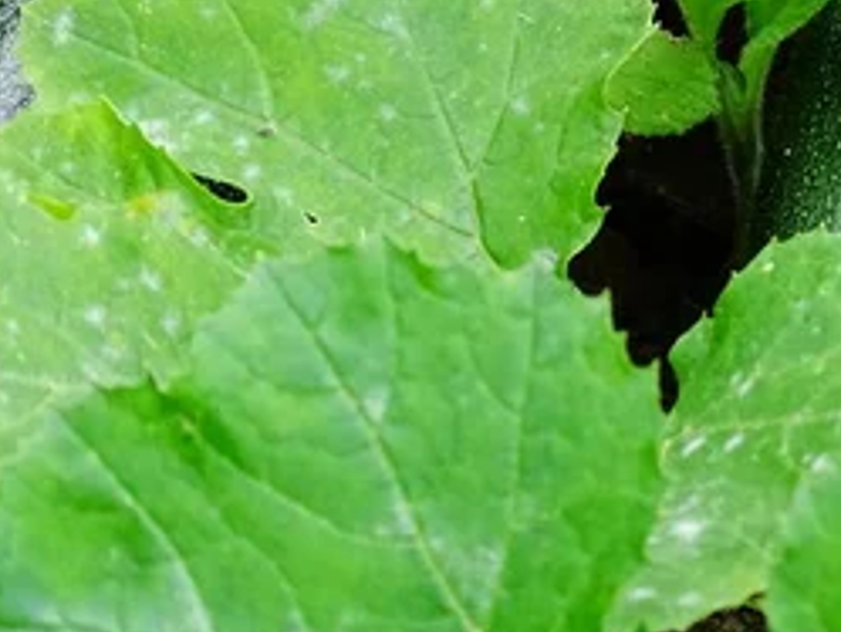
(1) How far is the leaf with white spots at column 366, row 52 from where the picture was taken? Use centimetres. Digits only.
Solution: 77.3
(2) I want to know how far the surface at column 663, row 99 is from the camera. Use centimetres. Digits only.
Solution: 93.4
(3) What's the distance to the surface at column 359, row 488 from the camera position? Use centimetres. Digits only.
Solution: 63.2
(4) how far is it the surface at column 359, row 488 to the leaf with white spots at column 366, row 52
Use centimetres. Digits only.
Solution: 15.9
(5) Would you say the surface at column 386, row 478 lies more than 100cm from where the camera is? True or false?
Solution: False
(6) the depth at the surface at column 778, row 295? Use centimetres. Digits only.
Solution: 72.2
